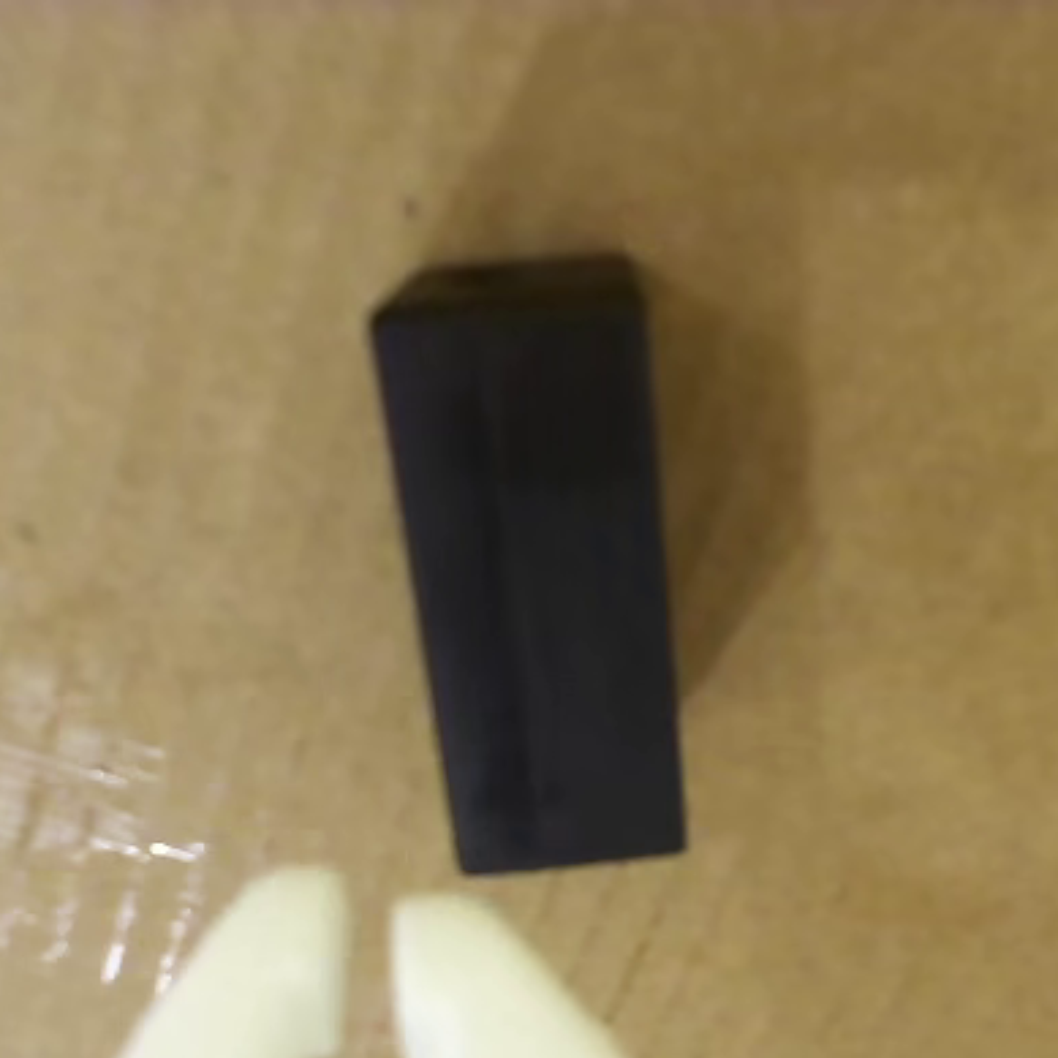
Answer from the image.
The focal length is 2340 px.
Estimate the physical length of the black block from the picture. 3.3cm.
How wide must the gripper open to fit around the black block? 1.3cm.
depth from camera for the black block 11.9cm.
